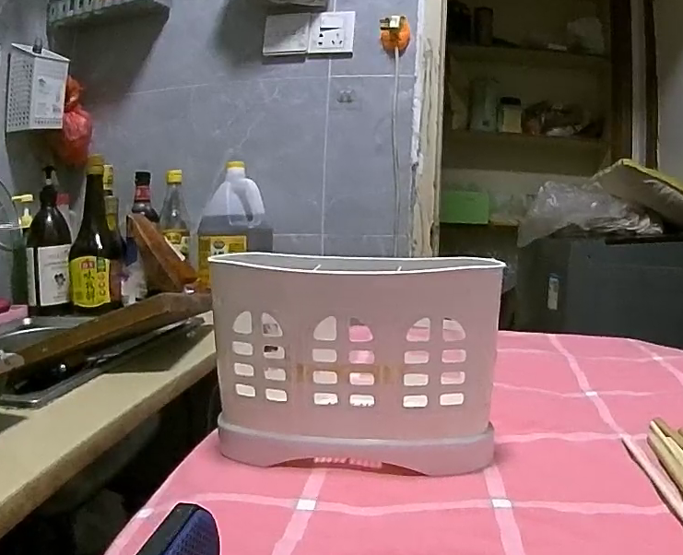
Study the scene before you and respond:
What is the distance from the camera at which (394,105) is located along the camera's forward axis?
0.998m

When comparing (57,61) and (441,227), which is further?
(441,227)

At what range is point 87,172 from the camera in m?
0.892

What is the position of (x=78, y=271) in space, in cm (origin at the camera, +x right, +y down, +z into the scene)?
(-44.0, -2.1, 87.3)

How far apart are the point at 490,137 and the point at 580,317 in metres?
1.139

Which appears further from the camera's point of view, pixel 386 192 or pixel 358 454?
pixel 386 192

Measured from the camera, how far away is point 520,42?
2.169 meters

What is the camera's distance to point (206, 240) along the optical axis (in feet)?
3.233

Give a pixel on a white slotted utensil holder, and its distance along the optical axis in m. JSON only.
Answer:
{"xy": [356, 359], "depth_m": 0.327}

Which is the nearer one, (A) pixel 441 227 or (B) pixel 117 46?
(B) pixel 117 46

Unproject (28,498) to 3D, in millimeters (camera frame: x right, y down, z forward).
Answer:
(-202, 126, 294)

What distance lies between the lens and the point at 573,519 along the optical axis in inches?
10.10

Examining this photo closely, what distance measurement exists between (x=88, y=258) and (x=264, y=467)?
66.3cm

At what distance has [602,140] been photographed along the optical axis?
7.011 feet

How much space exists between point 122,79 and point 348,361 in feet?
3.249

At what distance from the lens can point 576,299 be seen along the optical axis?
131.7 centimetres

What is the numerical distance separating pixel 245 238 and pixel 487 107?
1.592 m

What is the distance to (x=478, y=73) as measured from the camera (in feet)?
7.225
